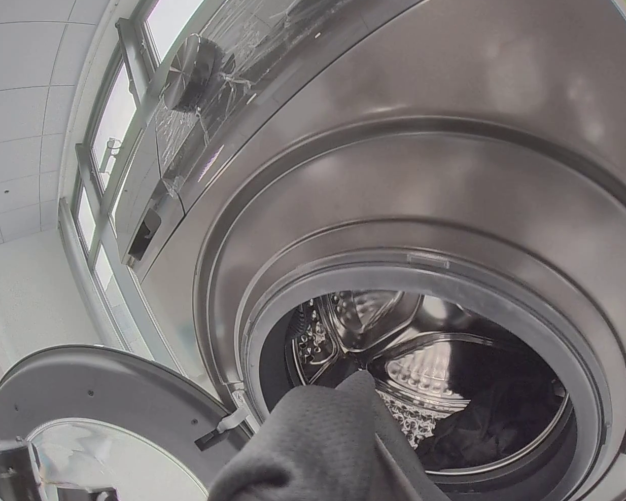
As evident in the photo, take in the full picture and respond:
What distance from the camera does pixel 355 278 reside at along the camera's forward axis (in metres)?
0.15

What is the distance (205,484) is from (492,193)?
39.1cm

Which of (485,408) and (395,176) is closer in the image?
(395,176)

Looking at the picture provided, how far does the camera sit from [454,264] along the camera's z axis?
0.12 m

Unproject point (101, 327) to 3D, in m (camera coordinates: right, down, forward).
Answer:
(-2.735, 0.896, 2.778)

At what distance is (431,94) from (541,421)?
15.39 inches

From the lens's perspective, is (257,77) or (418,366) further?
(418,366)

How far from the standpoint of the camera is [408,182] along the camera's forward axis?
0.13 m

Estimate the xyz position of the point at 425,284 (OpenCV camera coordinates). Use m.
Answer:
(0.058, 0.017, 0.128)

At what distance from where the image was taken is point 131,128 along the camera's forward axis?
1565mm

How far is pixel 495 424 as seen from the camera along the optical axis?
0.27 m

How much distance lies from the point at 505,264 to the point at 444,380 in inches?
17.09

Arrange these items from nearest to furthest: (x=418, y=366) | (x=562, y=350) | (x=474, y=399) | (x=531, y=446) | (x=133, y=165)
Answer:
(x=562, y=350)
(x=531, y=446)
(x=133, y=165)
(x=474, y=399)
(x=418, y=366)

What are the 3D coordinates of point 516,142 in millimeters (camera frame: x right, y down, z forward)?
(86, -49, 91)

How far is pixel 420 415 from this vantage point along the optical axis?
16.85 inches

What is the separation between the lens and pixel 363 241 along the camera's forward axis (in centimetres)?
15.0

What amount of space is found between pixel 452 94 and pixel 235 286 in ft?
0.69

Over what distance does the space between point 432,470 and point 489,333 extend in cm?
23.8

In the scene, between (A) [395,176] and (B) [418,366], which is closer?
(A) [395,176]

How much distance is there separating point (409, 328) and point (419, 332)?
0.02 meters

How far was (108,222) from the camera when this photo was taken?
2327 mm

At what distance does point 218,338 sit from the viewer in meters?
0.27

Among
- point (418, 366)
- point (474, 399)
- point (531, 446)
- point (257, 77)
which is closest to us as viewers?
point (257, 77)
